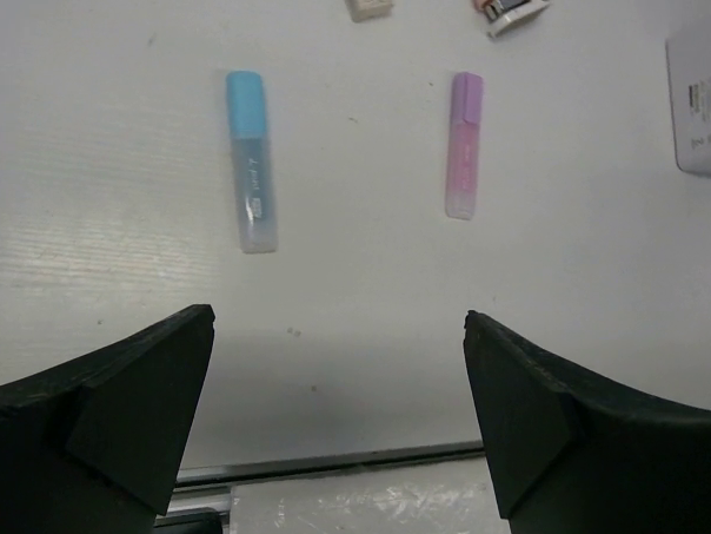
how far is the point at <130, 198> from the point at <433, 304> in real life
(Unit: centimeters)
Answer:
22.1 centimetres
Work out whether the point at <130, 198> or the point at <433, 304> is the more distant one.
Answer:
the point at <433, 304>
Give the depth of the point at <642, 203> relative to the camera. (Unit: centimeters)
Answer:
43.8 centimetres
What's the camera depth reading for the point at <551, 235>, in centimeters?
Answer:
39.6 centimetres
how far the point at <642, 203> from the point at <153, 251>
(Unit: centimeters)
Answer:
43.0 centimetres
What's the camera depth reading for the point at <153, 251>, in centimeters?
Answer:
28.5 centimetres
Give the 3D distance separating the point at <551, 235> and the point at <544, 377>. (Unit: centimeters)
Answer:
33.7 centimetres
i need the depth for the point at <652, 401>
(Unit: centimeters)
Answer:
7.9 centimetres
